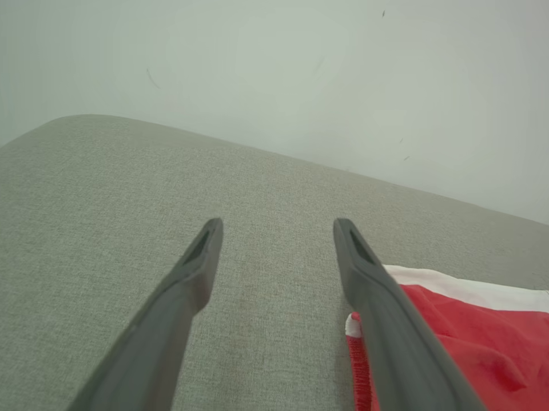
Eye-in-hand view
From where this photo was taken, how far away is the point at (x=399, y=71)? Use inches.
Close to 20.8 inches.

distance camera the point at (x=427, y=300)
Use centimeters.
Looks like 22.7 centimeters.

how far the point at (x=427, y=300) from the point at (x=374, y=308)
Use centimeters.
Around 19.3 centimeters.

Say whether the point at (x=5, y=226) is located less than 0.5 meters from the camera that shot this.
Yep.

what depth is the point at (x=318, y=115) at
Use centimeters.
Maybe 58.1 centimeters.

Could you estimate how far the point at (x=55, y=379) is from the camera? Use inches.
Approximately 6.1 inches.

